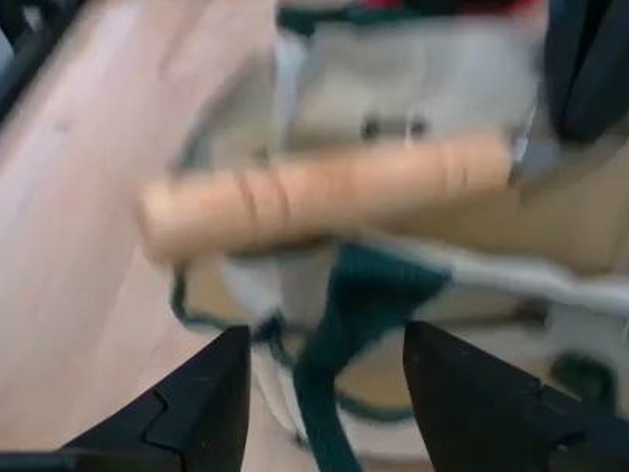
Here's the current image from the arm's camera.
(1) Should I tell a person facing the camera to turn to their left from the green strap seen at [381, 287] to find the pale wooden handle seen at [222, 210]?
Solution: No.
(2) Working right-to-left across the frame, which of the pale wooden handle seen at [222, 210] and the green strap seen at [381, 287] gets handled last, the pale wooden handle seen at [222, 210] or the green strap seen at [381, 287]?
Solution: The pale wooden handle.
